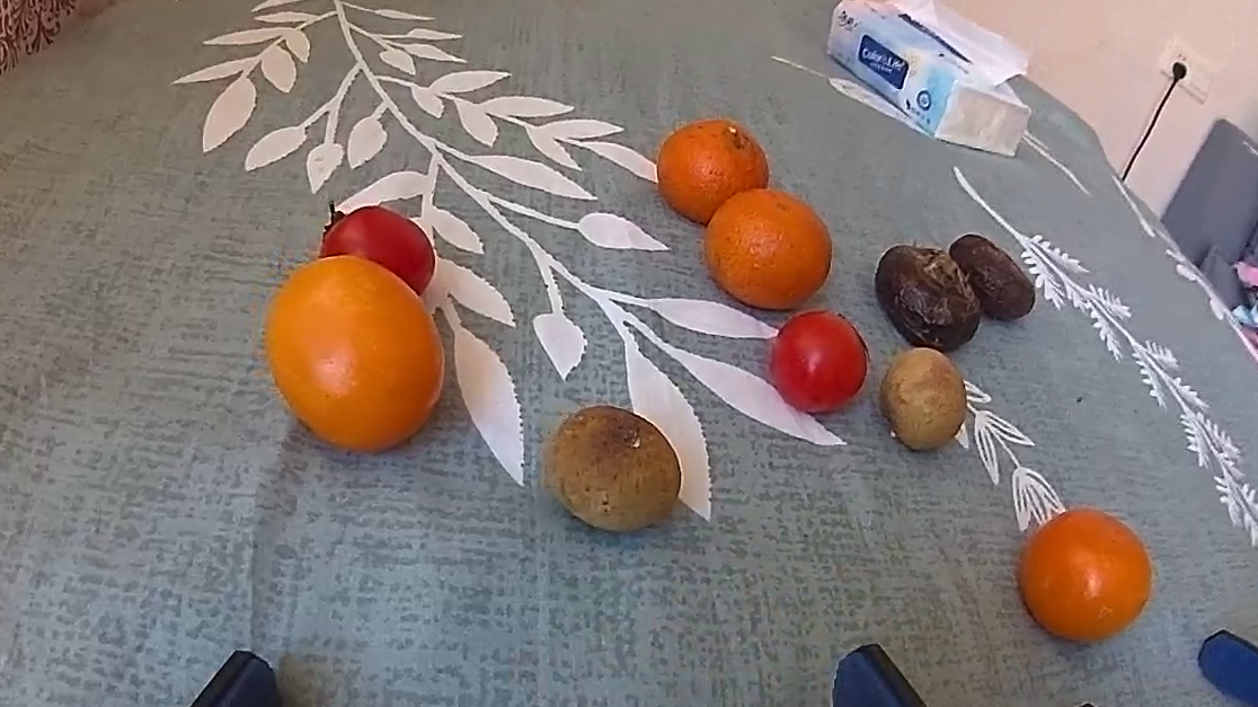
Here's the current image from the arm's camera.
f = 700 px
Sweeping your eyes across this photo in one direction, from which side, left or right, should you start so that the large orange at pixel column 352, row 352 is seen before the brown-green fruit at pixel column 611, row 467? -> left
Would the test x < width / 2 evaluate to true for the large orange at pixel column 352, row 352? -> yes
